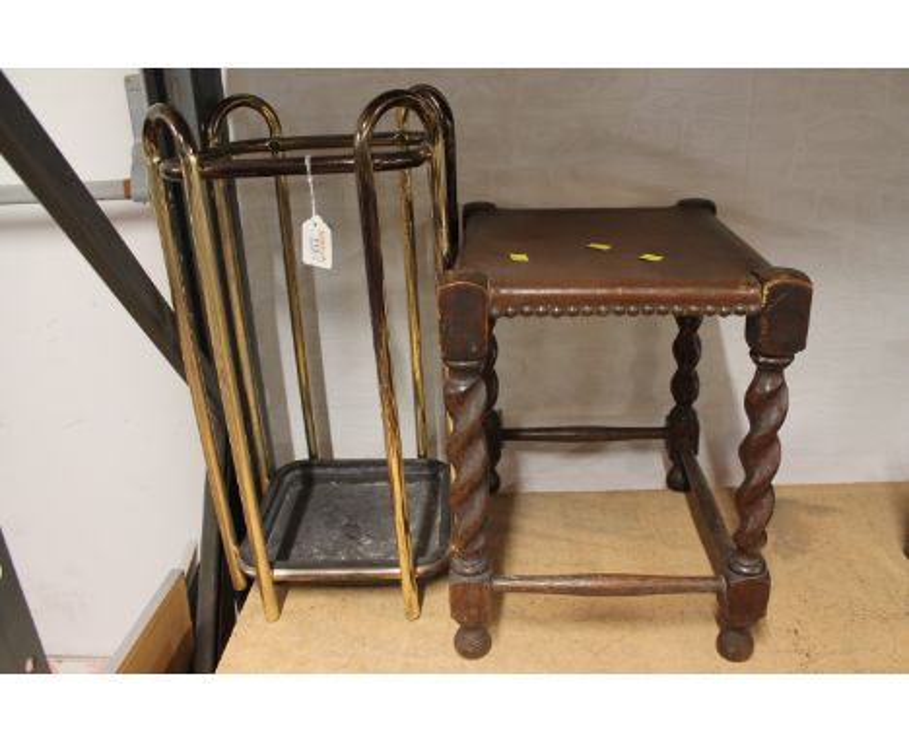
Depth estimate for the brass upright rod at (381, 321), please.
Around 1.24 m.
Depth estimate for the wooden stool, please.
Around 1.14 m.
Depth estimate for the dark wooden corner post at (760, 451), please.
Around 1.20 m.
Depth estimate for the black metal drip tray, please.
Around 1.50 m.
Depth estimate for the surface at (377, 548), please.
Around 1.44 m.
